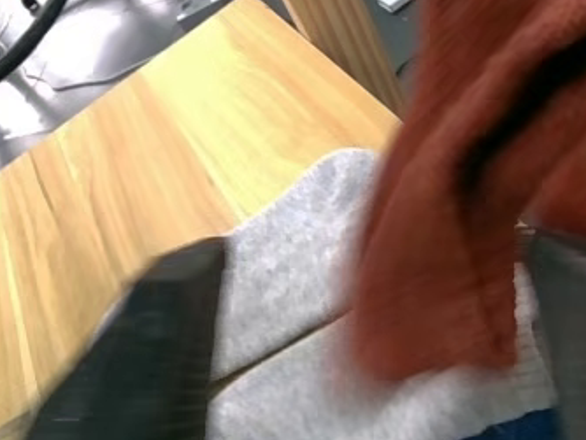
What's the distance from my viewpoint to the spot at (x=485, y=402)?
From where the picture was taken, the spot at (x=485, y=402) is about 23.8 centimetres away.
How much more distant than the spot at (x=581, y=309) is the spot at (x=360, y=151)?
The spot at (x=360, y=151) is more remote from the camera than the spot at (x=581, y=309) by 26.8 centimetres.
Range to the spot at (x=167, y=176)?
The distance from the camera to the spot at (x=167, y=176) is 43.1 centimetres.
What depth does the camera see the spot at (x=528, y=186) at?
The distance from the camera to the spot at (x=528, y=186) is 9.1 centimetres.
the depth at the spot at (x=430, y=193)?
The camera depth at the spot at (x=430, y=193) is 9.3 centimetres.
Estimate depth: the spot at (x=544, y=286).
The camera's distance to the spot at (x=544, y=286) comes out to 9.6 centimetres.
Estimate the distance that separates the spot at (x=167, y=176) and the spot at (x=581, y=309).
Taking depth into account, the spot at (x=167, y=176) and the spot at (x=581, y=309) are 37.0 centimetres apart.
